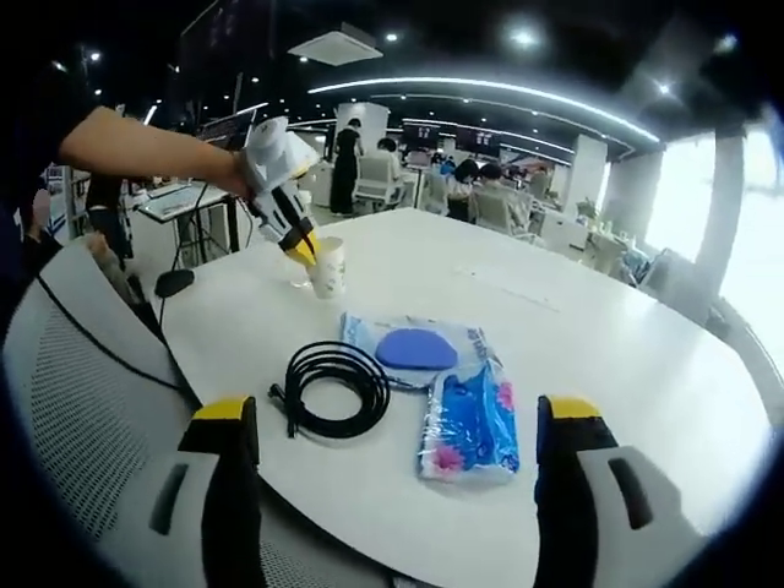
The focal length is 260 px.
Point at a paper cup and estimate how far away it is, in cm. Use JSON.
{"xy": [327, 275], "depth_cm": 37.8}
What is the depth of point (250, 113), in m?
0.519
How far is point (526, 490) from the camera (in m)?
0.176
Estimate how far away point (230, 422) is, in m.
0.072
